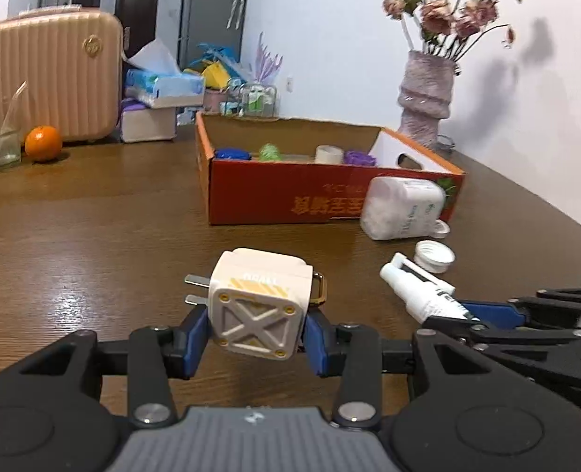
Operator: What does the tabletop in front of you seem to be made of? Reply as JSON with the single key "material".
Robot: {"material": "wood"}
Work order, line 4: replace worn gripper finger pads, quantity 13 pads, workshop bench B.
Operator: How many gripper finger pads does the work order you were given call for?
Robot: The work order calls for 13 pads.
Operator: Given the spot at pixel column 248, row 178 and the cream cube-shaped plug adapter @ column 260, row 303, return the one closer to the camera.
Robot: That would be the cream cube-shaped plug adapter @ column 260, row 303.
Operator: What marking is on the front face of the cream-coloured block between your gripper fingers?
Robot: An X shape
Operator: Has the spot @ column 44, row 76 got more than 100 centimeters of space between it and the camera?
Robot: no
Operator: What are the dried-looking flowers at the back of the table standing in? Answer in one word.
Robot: Vase
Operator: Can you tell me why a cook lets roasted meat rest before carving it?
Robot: So it keeps its juices
